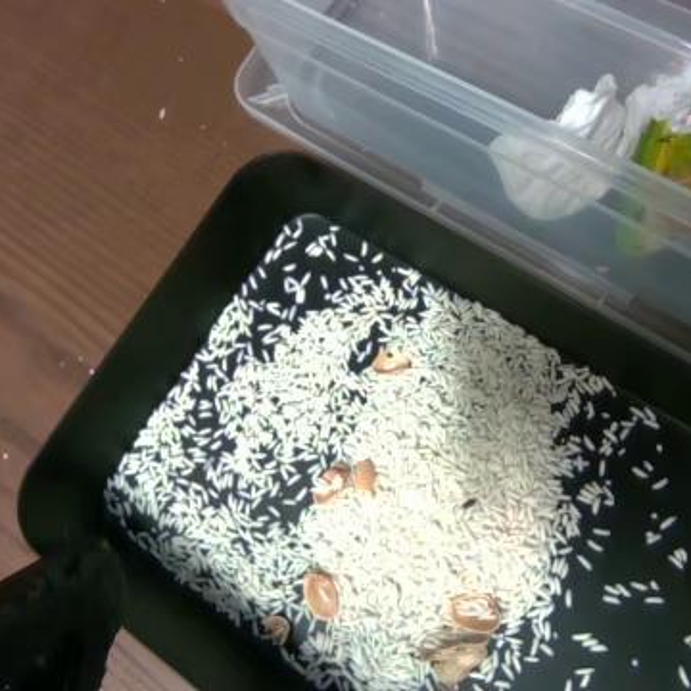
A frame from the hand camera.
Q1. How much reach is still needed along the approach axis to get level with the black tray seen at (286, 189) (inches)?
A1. 8.0 inches.

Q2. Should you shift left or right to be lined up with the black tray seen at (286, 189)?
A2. Left.

